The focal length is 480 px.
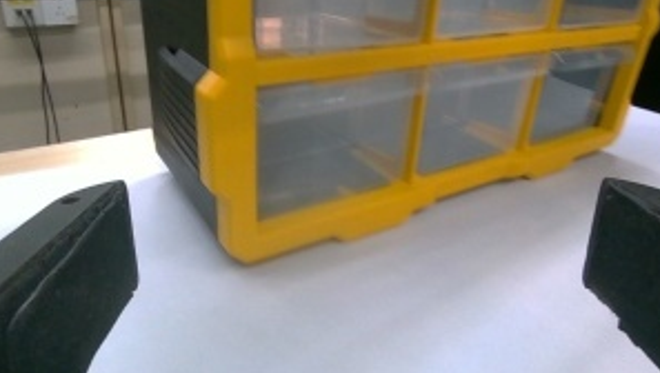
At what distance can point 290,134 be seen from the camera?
27.4 cm

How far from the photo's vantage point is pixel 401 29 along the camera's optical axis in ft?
0.92

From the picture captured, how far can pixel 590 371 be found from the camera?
0.24m

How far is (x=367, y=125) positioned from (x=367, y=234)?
2.85 inches

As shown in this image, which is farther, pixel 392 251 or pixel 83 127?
pixel 83 127

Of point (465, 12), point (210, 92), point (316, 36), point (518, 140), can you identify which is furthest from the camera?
point (518, 140)

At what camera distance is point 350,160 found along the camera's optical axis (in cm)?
30.8

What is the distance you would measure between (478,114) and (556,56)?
74 millimetres

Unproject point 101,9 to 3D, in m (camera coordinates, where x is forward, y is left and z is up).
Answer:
(1.272, 0.626, 0.483)

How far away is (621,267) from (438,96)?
0.25 meters

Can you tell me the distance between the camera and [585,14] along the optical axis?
0.37 metres

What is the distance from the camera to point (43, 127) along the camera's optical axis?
1322 mm

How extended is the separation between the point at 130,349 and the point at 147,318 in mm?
21

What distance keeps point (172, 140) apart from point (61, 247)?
253mm

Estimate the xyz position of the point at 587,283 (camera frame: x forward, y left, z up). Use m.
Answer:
(0.097, -0.050, -0.019)

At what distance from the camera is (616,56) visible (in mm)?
403

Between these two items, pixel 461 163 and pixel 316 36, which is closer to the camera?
pixel 316 36

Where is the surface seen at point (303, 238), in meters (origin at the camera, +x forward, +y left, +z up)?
(0.294, 0.017, -0.031)

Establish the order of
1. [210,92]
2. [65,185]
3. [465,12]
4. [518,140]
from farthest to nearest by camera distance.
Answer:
[518,140], [65,185], [465,12], [210,92]

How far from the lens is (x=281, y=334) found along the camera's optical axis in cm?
24.3

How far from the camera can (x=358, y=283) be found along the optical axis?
281mm

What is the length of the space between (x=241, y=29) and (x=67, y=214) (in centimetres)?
16.3

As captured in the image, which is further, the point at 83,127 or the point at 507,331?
the point at 83,127
